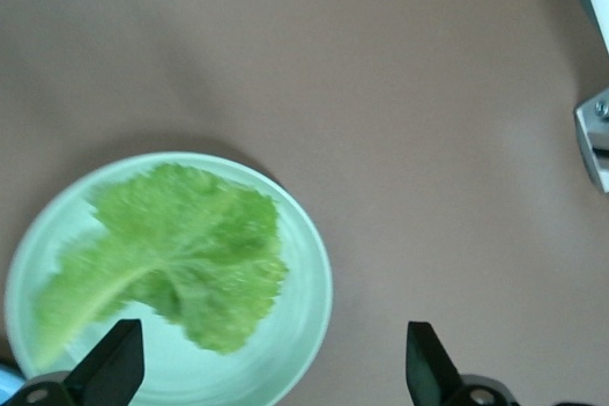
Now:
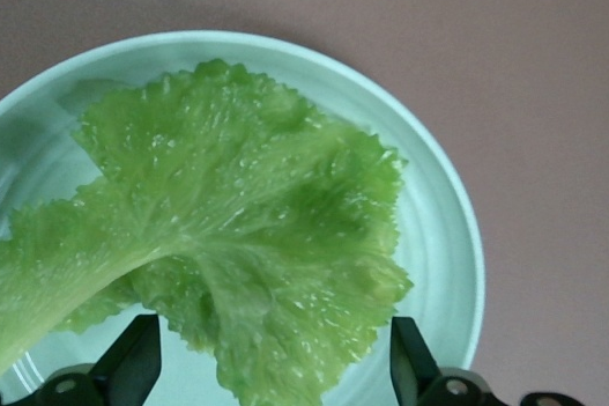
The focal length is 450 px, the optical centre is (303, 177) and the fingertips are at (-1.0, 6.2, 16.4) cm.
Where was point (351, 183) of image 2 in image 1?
[248, 218]
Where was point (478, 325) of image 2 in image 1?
[330, 288]
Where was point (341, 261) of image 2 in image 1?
[247, 262]
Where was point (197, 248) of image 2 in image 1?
[165, 264]
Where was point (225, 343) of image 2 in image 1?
[186, 314]
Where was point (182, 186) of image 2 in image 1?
[153, 232]
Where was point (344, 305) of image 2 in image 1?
[252, 286]
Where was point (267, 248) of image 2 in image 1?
[204, 259]
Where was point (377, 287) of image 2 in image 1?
[269, 274]
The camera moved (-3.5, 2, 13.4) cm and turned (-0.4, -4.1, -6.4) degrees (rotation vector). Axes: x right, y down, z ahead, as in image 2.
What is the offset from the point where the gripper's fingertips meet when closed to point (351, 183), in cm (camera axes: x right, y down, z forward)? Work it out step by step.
Match in image 1: (248, 218)
Lens distortion: small
With the camera's turn undone = (248, 218) rotated by (0.4, 4.1, 6.4) degrees = (276, 210)
Disparity in x = 276 - 351 = -75 px
Pixels from centre = 276 - 303 = -27 px
Depth = (focal length · move right - pixels from centre · move ahead) / disparity = (450 · (-3.5) - (-27) · 13.4) / (-75) = (-1575 - (-361.8)) / (-75) = -1213.2 / (-75) = 16.2 cm
Right of the camera = (x - centre x) · depth / focal length = (351 - 303) · 16.2 / 450 = 1.7 cm
Down from the camera = (y - centre y) · depth / focal length = (183 - 177) · 16.2 / 450 = 0.2 cm
Offset = (right, down, depth) - fingertips = (1.7, 0.2, 16.2) - (-1.0, 6.2, 16.4) = (2.7, -6.0, -0.2) cm
Between the fingers? no
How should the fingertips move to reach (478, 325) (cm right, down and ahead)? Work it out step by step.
Match in image 1: (330, 288)
Lens distortion: small
With the camera's turn undone = (330, 288) rotated by (0.4, 4.1, 6.4) degrees = (350, 289)
Disparity in x = 350 - 478 = -128 px
Pixels from centre = 350 - 303 = 47 px
Depth = (focal length · move right - pixels from centre · move ahead) / disparity = (450 · (-3.5) - 47 · 13.4) / (-128) = (-1575 - 629.8) / (-128) = -2204.8 / (-128) = 17.2 cm
Right of the camera = (x - centre x) · depth / focal length = (478 - 303) · 17.2 / 450 = 6.7 cm
Down from the camera = (y - centre y) · depth / focal length = (325 - 177) · 17.2 / 450 = 5.7 cm
Offset = (right, down, depth) - fingertips = (6.7, 5.7, 17.2) - (-1.0, 6.2, 16.4) = (7.7, -0.5, 0.8) cm
Between the fingers? no
